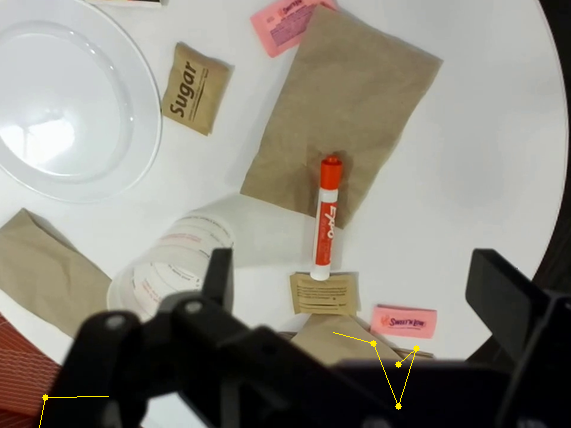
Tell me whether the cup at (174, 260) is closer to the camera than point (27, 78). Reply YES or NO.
YES

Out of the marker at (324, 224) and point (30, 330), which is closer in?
marker at (324, 224)

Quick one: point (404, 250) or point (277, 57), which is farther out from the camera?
point (404, 250)

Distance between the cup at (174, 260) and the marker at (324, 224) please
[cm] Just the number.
13.9

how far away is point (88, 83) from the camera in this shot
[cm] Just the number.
36.5

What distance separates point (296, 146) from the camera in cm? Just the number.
37.4

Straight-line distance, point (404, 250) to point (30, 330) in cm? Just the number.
44.5

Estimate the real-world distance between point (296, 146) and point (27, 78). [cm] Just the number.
23.9

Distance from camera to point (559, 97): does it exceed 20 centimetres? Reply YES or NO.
YES

